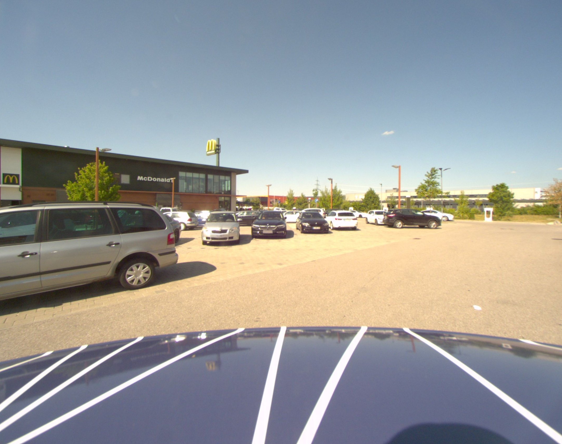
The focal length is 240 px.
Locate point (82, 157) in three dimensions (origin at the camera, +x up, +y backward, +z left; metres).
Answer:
(8.91, -32.83, 27.37)

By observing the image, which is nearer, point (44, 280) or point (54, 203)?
point (44, 280)

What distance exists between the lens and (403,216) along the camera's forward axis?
61.7 feet

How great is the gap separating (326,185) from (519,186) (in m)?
78.5

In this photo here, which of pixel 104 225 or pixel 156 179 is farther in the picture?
pixel 156 179

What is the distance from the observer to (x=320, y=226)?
14748mm

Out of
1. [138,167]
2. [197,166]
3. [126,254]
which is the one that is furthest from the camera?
[197,166]

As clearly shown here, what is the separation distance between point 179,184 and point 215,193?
6797 millimetres

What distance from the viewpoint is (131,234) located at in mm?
4814

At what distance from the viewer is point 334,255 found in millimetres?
8844

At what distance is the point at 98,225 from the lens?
14.8 ft

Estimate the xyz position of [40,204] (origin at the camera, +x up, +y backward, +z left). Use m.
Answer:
(2.33, -30.75, 30.61)

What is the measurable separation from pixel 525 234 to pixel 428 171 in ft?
47.2

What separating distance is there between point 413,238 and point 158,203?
37.2m

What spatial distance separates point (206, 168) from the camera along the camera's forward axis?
143ft

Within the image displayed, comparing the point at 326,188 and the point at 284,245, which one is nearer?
the point at 284,245

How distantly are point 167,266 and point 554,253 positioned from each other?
1257cm

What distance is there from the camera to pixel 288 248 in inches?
409

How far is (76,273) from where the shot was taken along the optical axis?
13.8 feet

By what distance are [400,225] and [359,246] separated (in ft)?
32.7

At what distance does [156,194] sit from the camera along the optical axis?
129 feet

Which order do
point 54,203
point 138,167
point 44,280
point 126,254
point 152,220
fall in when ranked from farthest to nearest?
1. point 138,167
2. point 54,203
3. point 152,220
4. point 126,254
5. point 44,280

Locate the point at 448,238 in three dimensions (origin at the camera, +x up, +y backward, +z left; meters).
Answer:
(-0.88, -13.42, -9.46)
